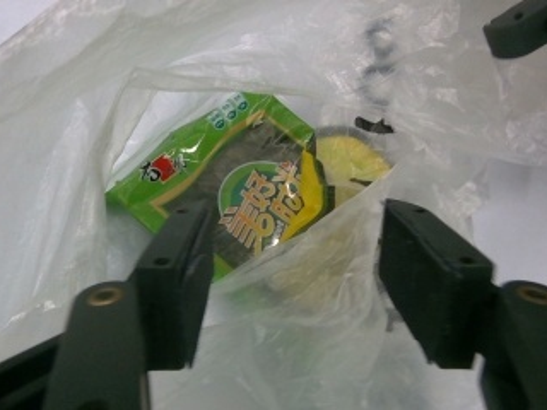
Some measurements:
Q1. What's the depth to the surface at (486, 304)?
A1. 0.071 m

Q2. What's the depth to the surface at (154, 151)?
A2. 0.193 m

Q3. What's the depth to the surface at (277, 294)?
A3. 0.179 m

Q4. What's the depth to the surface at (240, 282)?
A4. 0.175 m

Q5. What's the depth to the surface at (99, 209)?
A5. 0.178 m

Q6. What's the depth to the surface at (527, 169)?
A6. 0.272 m

